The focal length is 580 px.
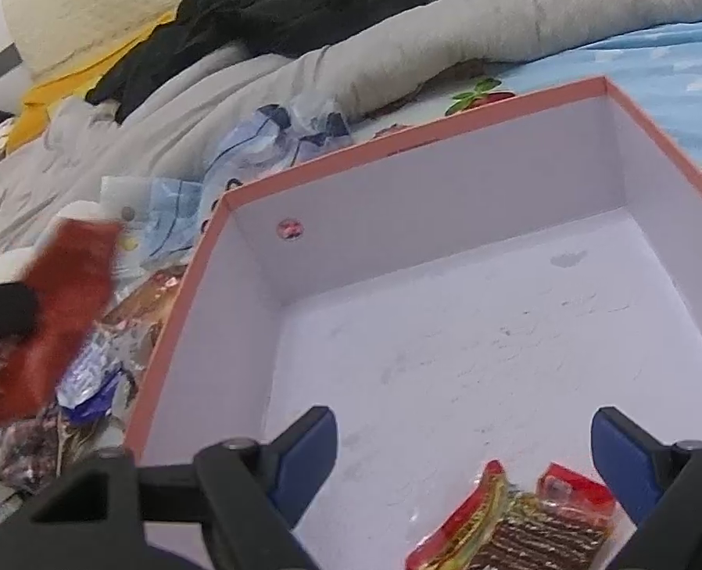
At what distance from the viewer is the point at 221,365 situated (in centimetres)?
36.7

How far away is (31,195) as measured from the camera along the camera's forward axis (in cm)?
97.5

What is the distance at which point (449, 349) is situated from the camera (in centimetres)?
38.6

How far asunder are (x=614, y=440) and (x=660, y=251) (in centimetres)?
30.2

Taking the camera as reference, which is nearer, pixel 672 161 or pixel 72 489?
pixel 72 489

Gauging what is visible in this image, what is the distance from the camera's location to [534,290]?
1.296 feet

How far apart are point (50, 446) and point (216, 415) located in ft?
0.61

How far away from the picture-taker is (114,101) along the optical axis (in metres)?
1.13

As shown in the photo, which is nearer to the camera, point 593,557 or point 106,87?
point 593,557

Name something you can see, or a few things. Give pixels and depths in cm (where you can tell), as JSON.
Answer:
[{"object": "red snack packet", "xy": [40, 334]}, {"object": "box", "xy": [689, 252], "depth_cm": 29.0}]

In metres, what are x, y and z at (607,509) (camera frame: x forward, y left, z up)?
(0.239, -0.117, -0.107)

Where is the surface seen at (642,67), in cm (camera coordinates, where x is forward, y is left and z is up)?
(57.5, -32.8, 25.5)

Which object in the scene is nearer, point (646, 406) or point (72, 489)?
point (72, 489)

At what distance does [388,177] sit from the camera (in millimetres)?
423

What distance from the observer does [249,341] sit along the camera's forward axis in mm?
415

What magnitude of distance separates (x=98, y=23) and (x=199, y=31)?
111.3 centimetres

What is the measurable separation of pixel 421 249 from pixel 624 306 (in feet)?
0.56

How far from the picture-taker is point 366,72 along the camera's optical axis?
0.69 metres
